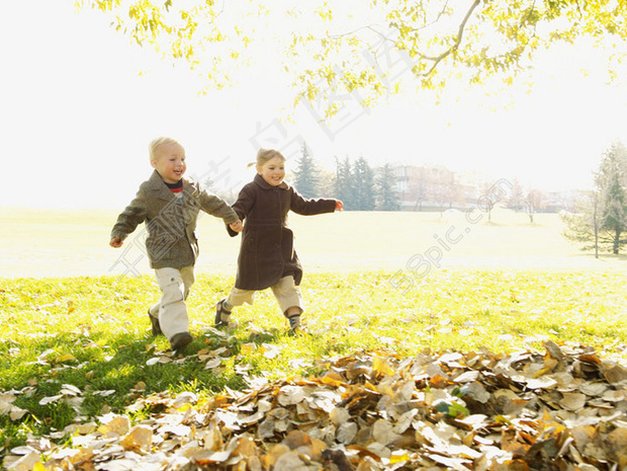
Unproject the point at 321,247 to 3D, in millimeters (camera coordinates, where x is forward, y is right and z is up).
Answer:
(29843, 470, -762)

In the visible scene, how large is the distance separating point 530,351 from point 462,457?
5.61 feet

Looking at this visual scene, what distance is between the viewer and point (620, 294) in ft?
37.3

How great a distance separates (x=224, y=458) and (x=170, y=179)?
11.1 ft

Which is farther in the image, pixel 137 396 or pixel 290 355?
pixel 290 355

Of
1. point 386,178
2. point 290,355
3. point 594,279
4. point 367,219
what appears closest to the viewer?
point 290,355

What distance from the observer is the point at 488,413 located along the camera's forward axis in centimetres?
289

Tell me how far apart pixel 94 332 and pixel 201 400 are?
3.05m

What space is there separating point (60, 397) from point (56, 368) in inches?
35.7

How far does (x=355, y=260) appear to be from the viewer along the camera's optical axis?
20617 mm

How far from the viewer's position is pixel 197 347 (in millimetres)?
4880

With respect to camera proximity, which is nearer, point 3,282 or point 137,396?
point 137,396

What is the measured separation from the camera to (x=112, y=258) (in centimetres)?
1934

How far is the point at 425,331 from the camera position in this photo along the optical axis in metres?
5.95

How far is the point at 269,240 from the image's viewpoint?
5530 millimetres

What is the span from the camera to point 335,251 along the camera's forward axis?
28155 millimetres

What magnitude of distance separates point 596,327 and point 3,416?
6989 millimetres

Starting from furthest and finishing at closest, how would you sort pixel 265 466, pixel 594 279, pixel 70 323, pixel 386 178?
pixel 386 178, pixel 594 279, pixel 70 323, pixel 265 466

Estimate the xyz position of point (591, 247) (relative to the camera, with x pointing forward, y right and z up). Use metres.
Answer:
(42.80, 24.70, -1.08)

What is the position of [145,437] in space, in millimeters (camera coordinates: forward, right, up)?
(2654, -947, -1131)

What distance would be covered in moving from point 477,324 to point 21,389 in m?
5.39

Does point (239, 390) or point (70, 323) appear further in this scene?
point (70, 323)

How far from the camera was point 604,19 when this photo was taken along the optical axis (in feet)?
40.0
